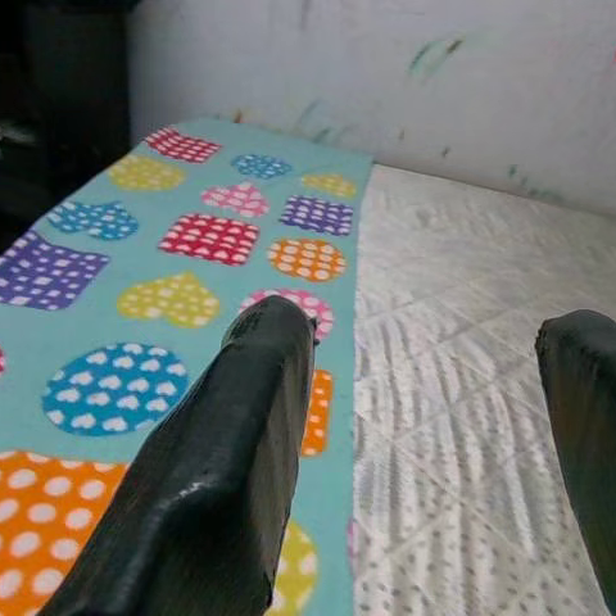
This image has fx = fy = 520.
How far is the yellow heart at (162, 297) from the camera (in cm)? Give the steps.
Real span ≈ 12.4 cm
Opposite edges: (122, 293), (219, 303)
Span in the image = sqrt((219 - 122)^2 + (303 - 293)^2) = 98 px
Depth = focal length * real span / span in the image = 520 * 12.4 / 98 = 65.8 cm
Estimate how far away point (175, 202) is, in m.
0.908
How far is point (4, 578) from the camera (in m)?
0.383
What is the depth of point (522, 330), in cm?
82.8
